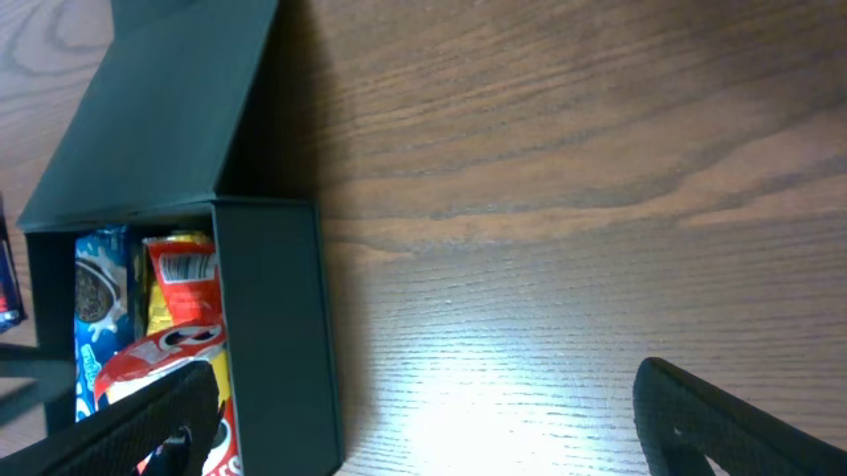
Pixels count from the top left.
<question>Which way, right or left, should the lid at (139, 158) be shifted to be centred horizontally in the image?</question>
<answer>Right.</answer>
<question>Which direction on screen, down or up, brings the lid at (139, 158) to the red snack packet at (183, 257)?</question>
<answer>Down.</answer>
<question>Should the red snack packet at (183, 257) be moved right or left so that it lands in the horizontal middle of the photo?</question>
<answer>Right.</answer>
